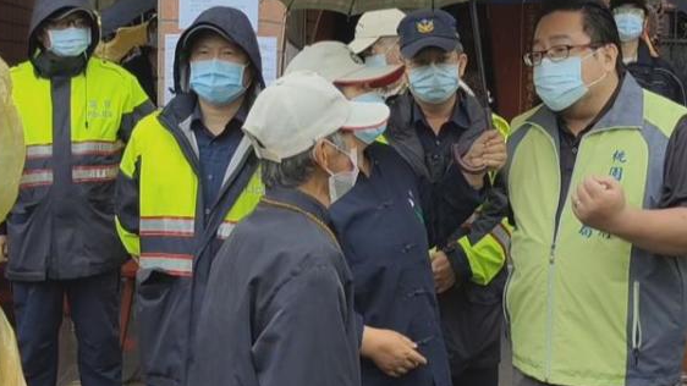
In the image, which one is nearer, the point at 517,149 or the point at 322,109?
the point at 322,109

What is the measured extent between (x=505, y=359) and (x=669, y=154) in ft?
10.5

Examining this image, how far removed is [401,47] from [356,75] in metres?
0.21

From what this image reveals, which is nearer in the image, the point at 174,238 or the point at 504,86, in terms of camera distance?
the point at 174,238

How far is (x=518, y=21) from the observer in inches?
348

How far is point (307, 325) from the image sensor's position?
2116 mm

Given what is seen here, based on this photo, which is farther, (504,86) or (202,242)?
(504,86)

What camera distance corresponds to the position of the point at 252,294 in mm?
2176

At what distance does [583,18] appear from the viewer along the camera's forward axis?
2.95 meters

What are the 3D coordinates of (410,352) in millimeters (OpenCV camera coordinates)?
(189, 450, 2916)

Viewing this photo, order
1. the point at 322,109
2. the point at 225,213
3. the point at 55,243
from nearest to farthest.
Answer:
the point at 322,109
the point at 225,213
the point at 55,243

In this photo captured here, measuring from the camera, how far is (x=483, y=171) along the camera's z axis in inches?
123

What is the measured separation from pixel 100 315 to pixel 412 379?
185 centimetres

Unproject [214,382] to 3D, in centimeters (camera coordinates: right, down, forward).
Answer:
(-27, 41, 223)

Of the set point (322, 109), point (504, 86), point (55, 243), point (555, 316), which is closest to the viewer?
point (322, 109)

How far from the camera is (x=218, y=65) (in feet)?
12.0

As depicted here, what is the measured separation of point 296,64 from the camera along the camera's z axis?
140 inches

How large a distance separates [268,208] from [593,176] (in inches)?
34.4

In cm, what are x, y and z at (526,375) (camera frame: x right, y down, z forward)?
(53, 53, 295)

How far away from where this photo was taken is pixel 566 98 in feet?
9.57

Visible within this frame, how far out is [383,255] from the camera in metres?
3.02

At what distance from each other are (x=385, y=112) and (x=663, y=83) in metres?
2.58

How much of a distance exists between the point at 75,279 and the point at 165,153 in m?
0.97
